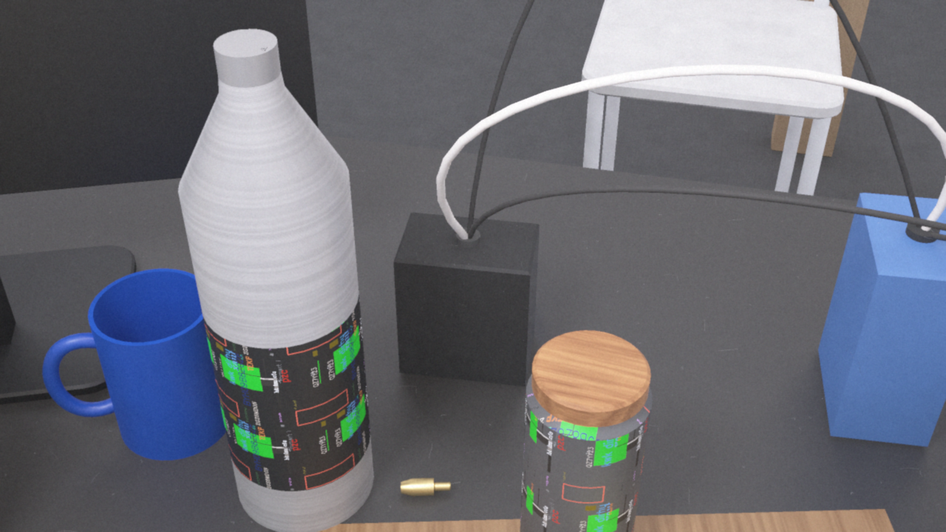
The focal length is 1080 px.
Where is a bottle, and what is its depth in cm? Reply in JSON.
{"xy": [279, 295], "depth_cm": 55.4}
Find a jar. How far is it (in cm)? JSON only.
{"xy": [584, 434], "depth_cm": 56.0}
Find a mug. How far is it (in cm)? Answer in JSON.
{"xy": [149, 374], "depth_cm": 67.0}
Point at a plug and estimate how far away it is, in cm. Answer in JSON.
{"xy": [423, 486], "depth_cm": 68.8}
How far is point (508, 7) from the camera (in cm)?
315.2
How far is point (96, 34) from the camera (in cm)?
69.0
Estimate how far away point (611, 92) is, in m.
1.846
